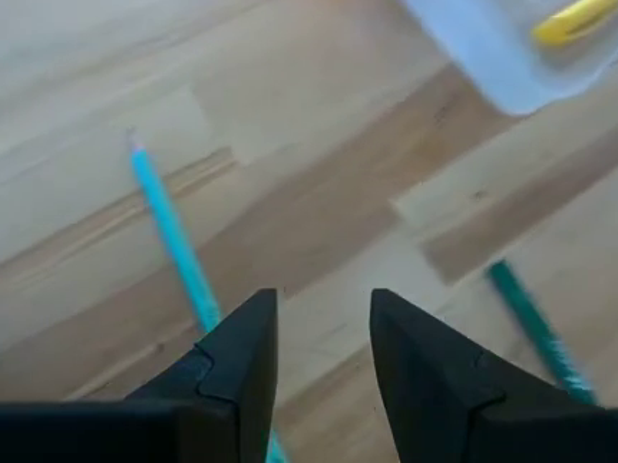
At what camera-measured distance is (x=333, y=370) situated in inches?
7.11

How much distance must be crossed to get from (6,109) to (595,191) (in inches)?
10.47

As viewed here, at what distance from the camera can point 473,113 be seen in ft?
0.741

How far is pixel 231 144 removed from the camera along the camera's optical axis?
196 millimetres

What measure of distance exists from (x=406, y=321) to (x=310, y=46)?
16.8 cm

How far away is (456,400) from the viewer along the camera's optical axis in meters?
0.063

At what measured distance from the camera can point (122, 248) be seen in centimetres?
17.6

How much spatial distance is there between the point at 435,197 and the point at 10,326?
0.582 ft

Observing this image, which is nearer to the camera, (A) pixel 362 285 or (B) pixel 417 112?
(A) pixel 362 285

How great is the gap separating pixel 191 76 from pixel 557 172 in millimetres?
177

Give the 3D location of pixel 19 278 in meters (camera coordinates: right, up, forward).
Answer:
(-0.107, -0.017, 0.165)

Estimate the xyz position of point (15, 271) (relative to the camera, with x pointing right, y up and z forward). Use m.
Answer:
(-0.109, -0.015, 0.166)

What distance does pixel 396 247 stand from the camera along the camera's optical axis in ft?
0.654

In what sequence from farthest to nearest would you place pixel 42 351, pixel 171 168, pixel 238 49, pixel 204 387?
pixel 238 49, pixel 171 168, pixel 42 351, pixel 204 387

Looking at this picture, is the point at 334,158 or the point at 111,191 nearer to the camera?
the point at 111,191

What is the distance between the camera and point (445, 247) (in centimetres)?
20.4

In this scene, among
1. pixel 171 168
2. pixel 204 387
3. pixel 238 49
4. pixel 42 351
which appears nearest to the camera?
pixel 204 387

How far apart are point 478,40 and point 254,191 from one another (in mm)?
140

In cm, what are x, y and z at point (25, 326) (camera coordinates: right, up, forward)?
(-10.3, -3.4, 16.2)

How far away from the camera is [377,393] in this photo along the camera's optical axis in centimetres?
18.2

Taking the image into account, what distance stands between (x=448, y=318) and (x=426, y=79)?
0.113m

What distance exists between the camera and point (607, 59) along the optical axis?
0.253 m

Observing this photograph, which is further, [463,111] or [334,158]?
[463,111]
